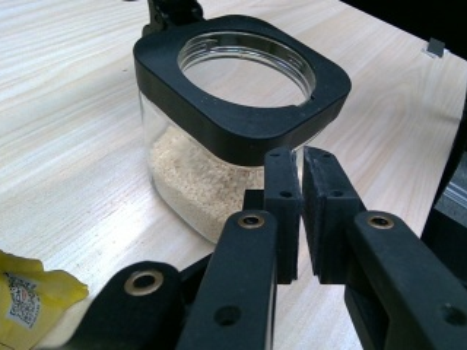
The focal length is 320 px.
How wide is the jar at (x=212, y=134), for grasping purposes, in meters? ~0.096m
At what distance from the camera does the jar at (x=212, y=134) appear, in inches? ~4.2in
